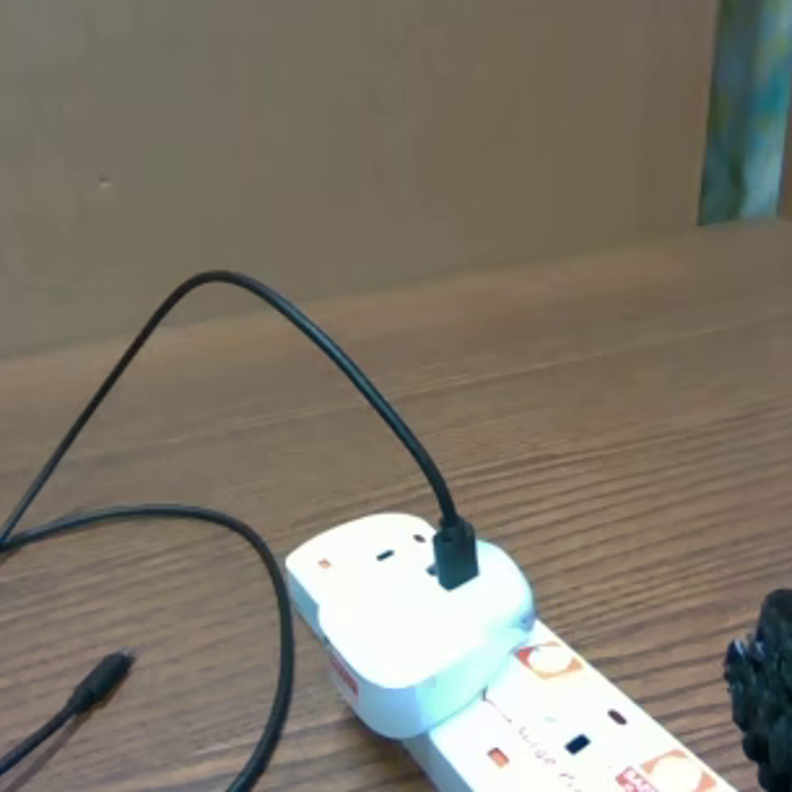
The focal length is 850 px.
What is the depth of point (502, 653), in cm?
27.3
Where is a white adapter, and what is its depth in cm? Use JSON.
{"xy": [419, 637], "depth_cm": 26.4}
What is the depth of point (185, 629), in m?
0.35
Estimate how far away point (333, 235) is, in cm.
63.6
